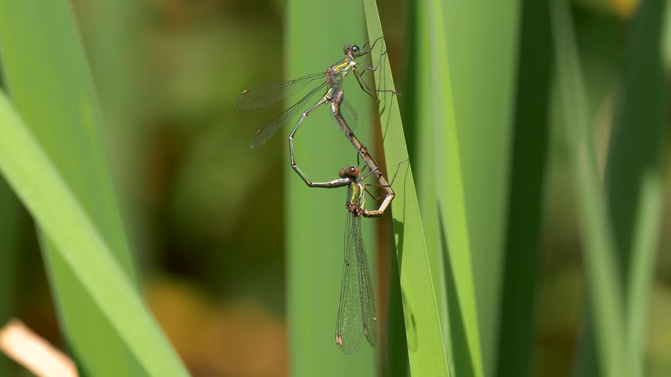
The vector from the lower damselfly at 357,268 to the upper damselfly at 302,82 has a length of 3.7 centimetres.
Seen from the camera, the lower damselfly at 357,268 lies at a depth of 16.5 centimetres.
